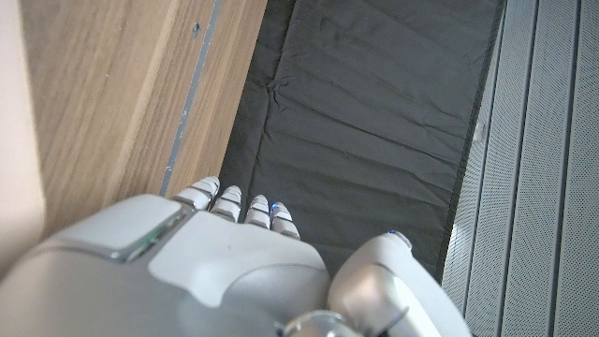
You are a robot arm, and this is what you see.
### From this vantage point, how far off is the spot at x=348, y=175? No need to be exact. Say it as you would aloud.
seventy centimetres

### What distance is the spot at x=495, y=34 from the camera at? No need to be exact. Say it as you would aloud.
eighty-two centimetres

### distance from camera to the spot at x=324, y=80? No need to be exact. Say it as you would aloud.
sixty-seven centimetres

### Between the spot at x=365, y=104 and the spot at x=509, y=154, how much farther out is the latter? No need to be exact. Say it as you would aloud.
sixty-two centimetres

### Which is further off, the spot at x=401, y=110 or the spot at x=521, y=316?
the spot at x=521, y=316

